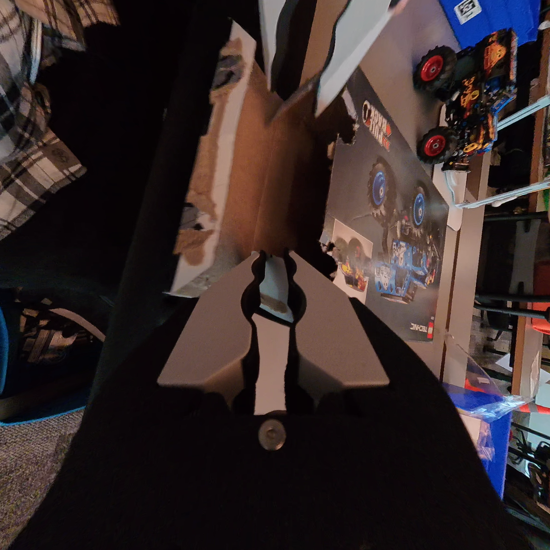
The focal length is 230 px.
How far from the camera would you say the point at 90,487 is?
42 millimetres

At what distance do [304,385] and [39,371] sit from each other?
0.786 meters

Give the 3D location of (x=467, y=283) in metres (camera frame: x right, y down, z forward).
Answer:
(0.481, 0.022, 0.577)

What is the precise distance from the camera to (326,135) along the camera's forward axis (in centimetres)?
17.5

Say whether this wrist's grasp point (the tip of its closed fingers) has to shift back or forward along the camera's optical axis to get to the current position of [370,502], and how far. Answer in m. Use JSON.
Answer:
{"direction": "back", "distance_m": 0.112}

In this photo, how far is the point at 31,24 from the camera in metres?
0.137

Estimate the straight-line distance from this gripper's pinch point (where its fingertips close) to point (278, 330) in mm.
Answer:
119

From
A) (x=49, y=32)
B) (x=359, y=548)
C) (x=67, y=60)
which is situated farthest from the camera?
(x=67, y=60)

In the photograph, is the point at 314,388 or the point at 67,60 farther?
the point at 67,60

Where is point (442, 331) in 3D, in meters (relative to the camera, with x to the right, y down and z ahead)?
(0.362, 0.123, 0.500)

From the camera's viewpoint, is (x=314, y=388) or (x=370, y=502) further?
(x=314, y=388)

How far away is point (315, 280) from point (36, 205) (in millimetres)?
268

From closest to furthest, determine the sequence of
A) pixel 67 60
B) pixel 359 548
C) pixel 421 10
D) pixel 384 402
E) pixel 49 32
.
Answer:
pixel 359 548, pixel 384 402, pixel 49 32, pixel 67 60, pixel 421 10

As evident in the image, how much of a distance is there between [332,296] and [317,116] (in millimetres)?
143

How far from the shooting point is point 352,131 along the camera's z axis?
16.3 centimetres

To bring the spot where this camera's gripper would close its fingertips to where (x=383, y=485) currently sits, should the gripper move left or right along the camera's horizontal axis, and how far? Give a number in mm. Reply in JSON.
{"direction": "right", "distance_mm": 20}

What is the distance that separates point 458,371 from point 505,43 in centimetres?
61.7

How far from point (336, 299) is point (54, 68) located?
30.7 centimetres

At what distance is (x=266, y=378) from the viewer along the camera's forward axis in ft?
0.786

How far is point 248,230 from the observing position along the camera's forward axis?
0.152m

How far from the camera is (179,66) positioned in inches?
6.69

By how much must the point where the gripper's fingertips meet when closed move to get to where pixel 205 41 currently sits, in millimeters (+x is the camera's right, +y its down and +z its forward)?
(-53, -161, 22)

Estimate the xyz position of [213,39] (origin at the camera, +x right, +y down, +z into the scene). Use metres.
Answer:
(-0.047, -0.180, 0.177)

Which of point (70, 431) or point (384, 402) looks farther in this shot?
point (70, 431)

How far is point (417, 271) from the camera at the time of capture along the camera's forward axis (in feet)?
0.805

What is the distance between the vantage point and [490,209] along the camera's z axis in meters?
1.766
